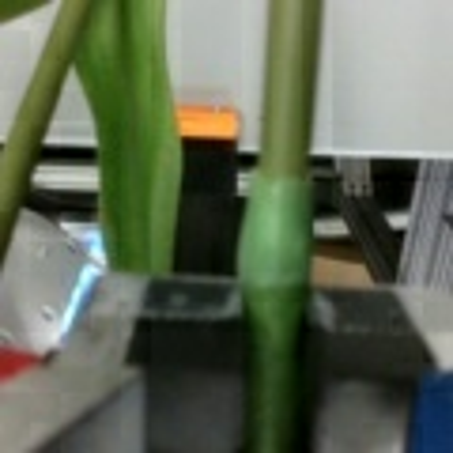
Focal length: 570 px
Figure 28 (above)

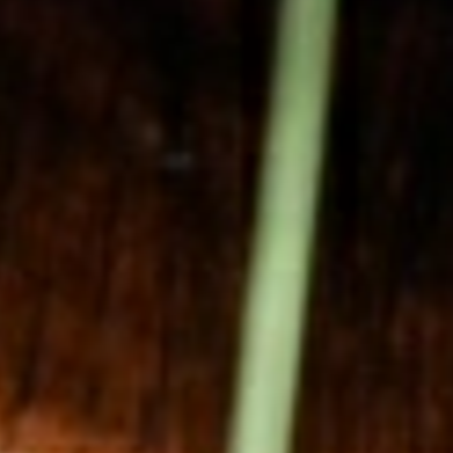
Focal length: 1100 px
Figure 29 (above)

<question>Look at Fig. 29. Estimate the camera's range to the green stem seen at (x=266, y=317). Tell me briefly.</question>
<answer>Around 83 millimetres.</answer>
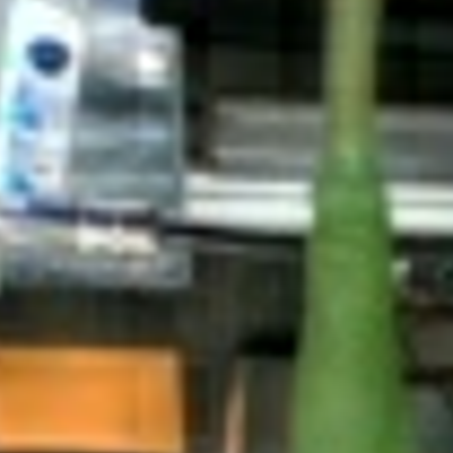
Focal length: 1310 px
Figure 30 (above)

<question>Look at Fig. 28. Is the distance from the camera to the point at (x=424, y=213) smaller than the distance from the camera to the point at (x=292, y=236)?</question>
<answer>No</answer>
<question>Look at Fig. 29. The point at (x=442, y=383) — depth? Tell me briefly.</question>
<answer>Estimated at 93 millimetres.</answer>
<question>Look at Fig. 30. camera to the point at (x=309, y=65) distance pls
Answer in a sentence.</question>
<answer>That's 1655 millimetres.</answer>
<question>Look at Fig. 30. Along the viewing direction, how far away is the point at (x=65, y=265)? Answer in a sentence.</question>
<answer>It's 656 millimetres away.</answer>
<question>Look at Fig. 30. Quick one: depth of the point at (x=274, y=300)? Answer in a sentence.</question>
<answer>I'd estimate 2149 millimetres.</answer>
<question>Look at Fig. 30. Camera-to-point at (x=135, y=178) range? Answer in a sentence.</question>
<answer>The point at (x=135, y=178) sits about 575 millimetres away.</answer>
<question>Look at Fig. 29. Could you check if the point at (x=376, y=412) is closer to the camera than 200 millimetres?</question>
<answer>Yes</answer>
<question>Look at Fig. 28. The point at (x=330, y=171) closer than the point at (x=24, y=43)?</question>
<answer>No</answer>
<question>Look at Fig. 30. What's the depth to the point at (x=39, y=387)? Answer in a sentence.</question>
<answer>That's 2303 millimetres.</answer>
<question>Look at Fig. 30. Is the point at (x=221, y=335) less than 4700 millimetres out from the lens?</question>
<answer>Yes</answer>
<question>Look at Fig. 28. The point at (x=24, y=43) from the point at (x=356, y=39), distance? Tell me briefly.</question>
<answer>About 180 millimetres apart.</answer>
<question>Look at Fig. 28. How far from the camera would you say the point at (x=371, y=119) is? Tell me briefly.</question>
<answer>336 millimetres from the camera.</answer>
